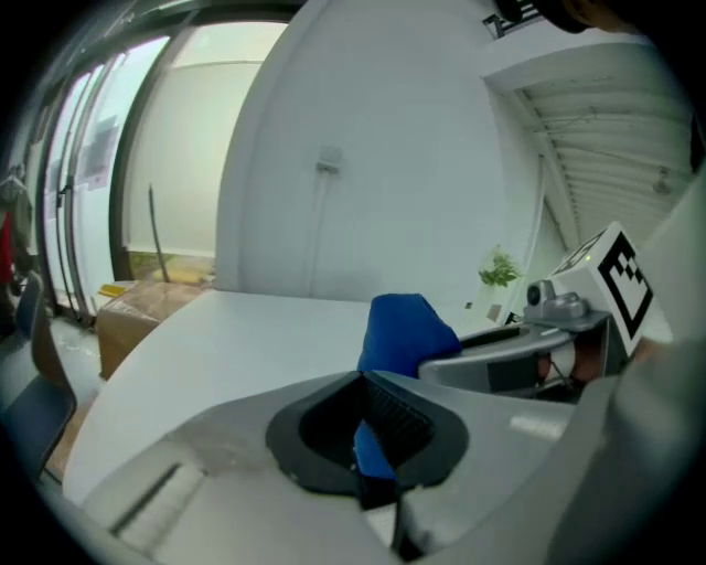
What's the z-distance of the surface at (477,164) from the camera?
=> ~70.4 cm
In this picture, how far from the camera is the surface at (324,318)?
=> ~44.7 cm
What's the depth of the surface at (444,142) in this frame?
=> ~60.6 cm
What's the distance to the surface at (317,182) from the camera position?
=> ~52.6 cm
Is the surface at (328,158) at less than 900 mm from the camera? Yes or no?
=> yes
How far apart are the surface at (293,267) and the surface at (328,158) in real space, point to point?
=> ~42.0 cm
